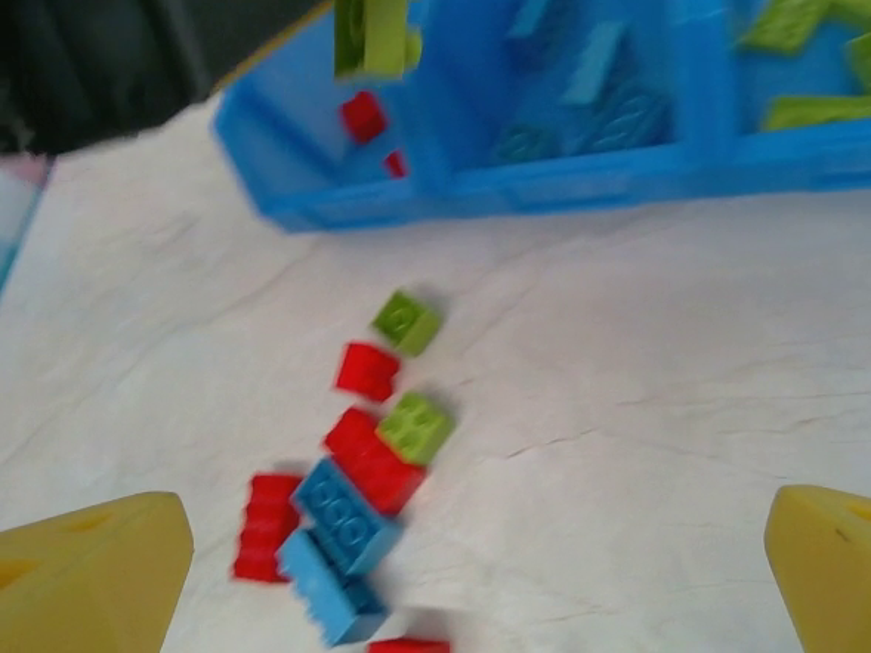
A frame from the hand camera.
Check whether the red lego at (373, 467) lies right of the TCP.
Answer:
No
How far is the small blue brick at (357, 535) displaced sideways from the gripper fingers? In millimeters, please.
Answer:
63 mm to the left
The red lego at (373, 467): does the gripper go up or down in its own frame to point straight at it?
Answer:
Down
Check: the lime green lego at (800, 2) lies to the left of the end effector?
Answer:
No
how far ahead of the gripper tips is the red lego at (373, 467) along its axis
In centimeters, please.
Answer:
19.0 cm
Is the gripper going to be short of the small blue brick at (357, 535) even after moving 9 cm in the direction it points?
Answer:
Yes
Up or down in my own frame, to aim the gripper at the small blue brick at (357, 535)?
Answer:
Down
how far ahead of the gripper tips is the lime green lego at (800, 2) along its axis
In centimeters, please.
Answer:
30.9 cm
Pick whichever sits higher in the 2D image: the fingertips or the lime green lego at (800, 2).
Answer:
The lime green lego at (800, 2)
